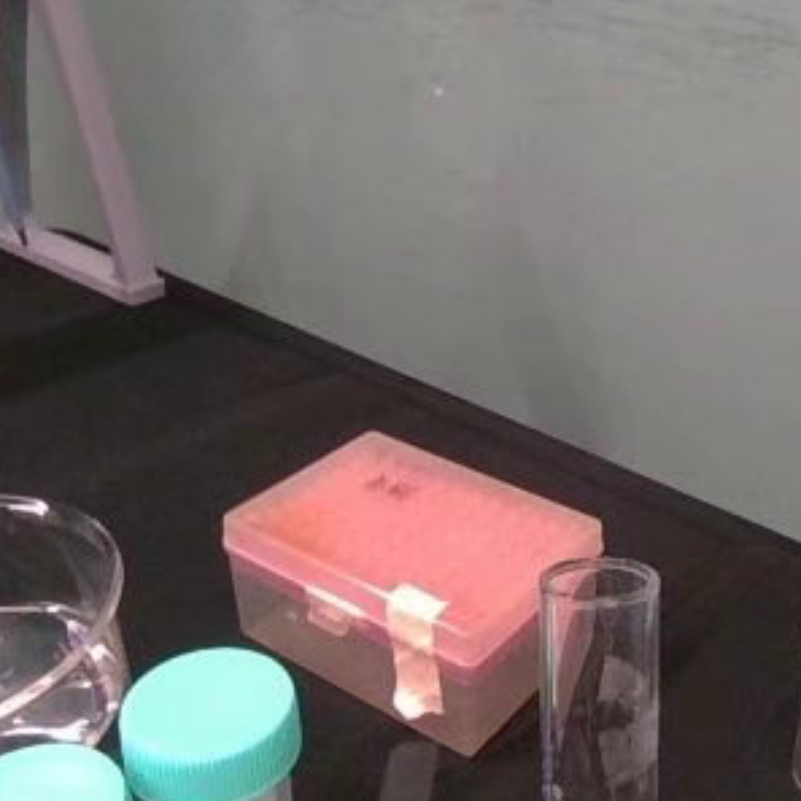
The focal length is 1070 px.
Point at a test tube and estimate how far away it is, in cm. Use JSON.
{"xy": [602, 778], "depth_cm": 16.2}
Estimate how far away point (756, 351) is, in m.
0.796
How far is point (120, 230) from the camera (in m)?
0.678
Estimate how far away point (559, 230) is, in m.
0.873
